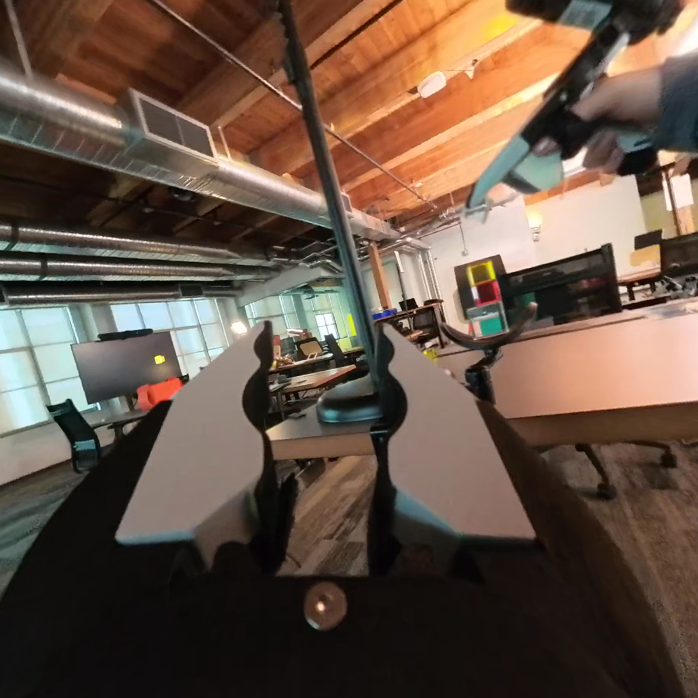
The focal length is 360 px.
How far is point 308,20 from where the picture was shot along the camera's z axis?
268.2 cm

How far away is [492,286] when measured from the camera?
0.436 meters

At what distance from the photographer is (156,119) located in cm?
249.1

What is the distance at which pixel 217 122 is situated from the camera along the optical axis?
3.222 meters

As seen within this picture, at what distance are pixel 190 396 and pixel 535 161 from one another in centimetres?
36.1

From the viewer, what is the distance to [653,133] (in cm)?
32.0

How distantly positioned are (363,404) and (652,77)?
0.430 meters

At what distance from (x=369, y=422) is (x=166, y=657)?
18.38 inches

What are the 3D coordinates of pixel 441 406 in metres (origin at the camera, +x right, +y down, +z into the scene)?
(0.023, 0.015, 0.093)

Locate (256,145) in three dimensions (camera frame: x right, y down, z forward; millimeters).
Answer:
(-1153, -2460, 4415)

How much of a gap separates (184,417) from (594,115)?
403 mm

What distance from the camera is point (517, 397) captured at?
0.443m

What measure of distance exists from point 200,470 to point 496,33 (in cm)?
437.7

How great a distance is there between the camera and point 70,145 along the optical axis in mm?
2254

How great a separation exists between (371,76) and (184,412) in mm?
4587

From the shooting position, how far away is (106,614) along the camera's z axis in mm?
49

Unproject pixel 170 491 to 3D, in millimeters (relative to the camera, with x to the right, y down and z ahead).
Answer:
(-35, 28, 67)

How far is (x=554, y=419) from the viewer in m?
0.359
